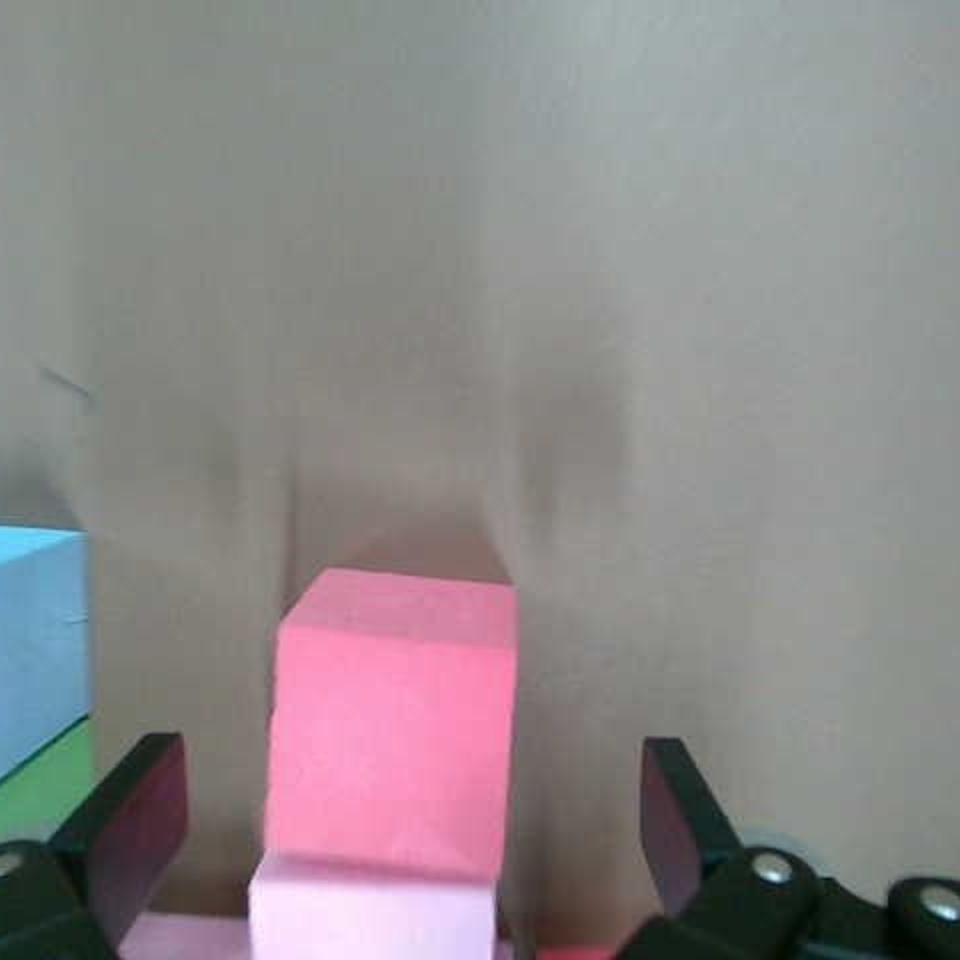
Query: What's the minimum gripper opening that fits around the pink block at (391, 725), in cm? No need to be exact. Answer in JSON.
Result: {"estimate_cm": 5}
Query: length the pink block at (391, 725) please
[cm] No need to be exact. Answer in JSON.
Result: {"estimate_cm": 8}
